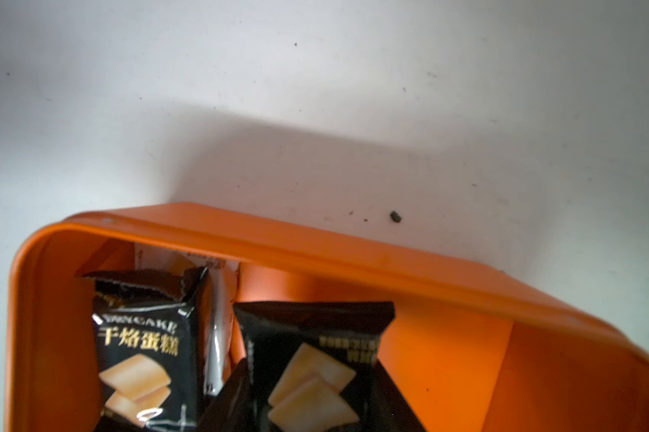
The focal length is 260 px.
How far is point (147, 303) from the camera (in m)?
0.095
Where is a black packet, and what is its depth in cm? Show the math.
Position in the image: (144, 301)
Endpoints: (98, 363), (201, 359)
Span in pixels = √((201 − 98)² + (363 − 359)²) = 103 px
True span ≈ 4.1 cm
Distance = focal length × true span / span in pixels = 260 × 4.1 / 103 = 10.3 cm
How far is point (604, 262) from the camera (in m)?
0.116
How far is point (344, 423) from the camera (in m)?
0.074
